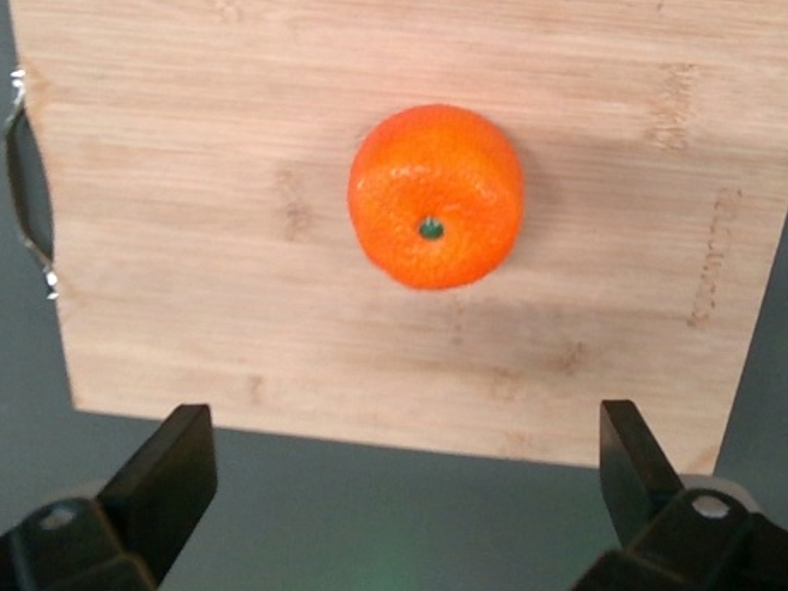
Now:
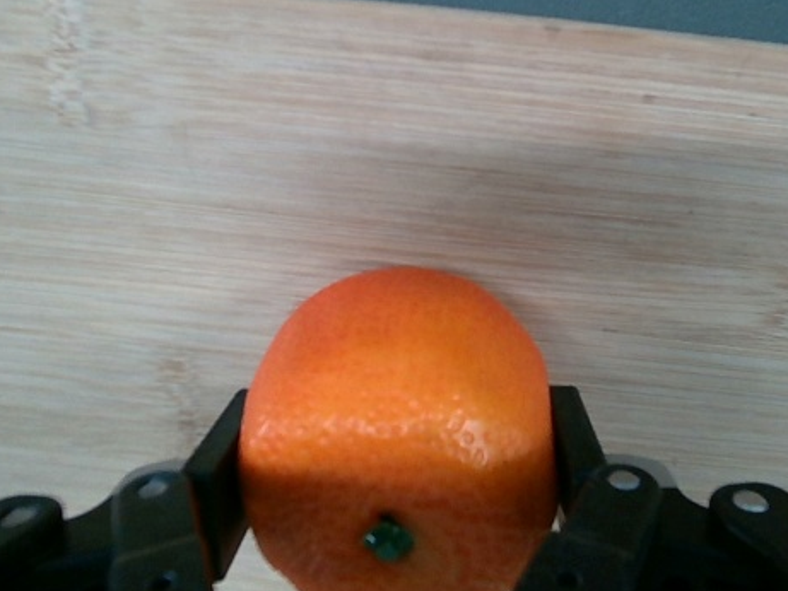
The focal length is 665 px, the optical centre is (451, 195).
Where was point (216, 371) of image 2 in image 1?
[311, 176]
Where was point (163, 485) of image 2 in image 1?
on the gripper
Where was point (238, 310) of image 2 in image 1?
[326, 135]
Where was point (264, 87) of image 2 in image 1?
out of view
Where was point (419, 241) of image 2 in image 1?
[435, 89]
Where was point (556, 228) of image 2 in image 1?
[516, 79]
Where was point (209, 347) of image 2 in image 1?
[308, 160]
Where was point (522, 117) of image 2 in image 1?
[494, 10]
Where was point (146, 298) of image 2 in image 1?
[269, 129]
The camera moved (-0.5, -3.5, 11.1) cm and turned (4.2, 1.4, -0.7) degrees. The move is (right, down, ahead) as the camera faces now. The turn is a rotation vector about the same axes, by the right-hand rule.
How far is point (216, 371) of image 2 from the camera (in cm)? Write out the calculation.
In image 1: (311, 176)
Lens distortion: small
Corrected for the turn = (311, 176) rotated by (-4.2, -1.4, 0.7) degrees = (294, 223)
Shift in y = 223 − 371 = -148 px
Pixels from centre = 223 − 195 = 28 px
Depth = (focal length × move down − pixels from centre × move ahead) / shift = (665 × (-3.5) − 28 × 11.1) / (-148) = (-2327.5 − 310.8) / (-148) = -2638.3 / (-148) = 17.8 cm
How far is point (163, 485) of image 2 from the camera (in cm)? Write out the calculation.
In image 1: it moves with the camera, so can't triangulate
Estimated depth ≈ 11.3 cm
